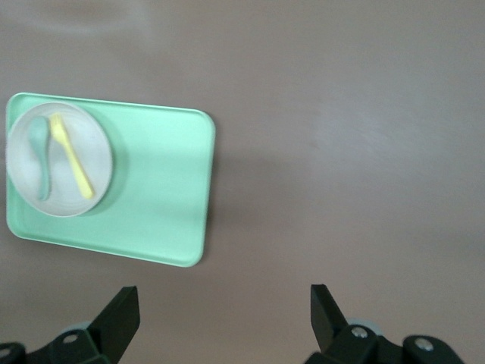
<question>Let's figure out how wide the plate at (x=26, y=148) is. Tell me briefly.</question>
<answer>My estimate is 18.6 cm.</answer>
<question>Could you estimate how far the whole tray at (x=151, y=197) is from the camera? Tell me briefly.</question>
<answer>Roughly 50.5 cm from the viewpoint.</answer>
